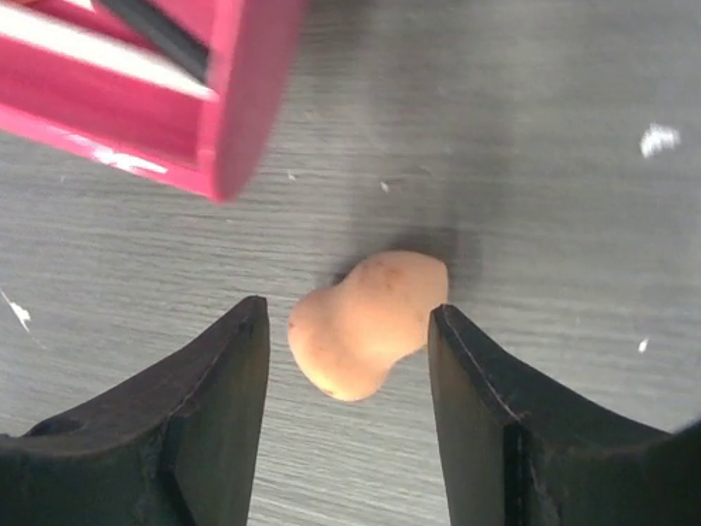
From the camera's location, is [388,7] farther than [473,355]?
Yes

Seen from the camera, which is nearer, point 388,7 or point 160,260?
point 388,7

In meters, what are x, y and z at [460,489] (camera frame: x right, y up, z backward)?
(0.019, -0.039, -0.105)

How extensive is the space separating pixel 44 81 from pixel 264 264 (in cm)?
10.1

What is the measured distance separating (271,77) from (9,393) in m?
0.260

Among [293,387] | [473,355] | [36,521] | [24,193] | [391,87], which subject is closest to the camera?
[36,521]

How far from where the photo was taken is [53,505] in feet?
0.165

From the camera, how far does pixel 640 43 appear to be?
164 mm

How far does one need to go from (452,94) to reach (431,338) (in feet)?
0.273

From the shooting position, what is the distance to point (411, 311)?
0.185 meters

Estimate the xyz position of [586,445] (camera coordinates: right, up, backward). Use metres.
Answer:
(0.025, -0.019, -0.064)

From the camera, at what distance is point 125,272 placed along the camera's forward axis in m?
0.262

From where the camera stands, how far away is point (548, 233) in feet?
0.624

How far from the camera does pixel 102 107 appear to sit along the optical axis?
0.505ft

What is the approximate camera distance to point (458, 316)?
0.132 meters

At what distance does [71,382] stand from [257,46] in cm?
22.8

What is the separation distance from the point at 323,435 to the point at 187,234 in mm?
97

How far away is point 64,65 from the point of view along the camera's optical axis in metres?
0.159

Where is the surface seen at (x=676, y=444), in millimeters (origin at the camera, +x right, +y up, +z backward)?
(22, -12, -41)

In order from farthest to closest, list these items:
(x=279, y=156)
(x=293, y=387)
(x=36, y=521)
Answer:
1. (x=293, y=387)
2. (x=279, y=156)
3. (x=36, y=521)

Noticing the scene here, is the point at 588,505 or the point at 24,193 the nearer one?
the point at 588,505

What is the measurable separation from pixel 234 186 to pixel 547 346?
0.117 m

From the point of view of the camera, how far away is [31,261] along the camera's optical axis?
281mm
